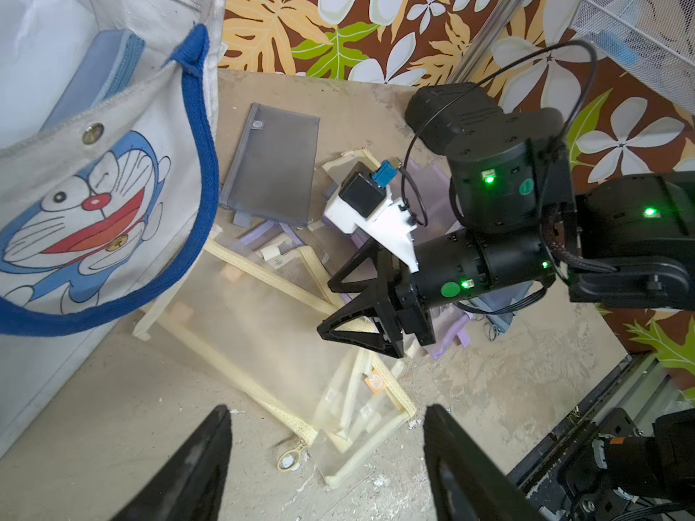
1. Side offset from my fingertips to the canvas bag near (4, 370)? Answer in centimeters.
left: 22.4
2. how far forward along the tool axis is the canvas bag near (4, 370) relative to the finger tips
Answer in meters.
0.085
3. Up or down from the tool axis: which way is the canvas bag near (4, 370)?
down
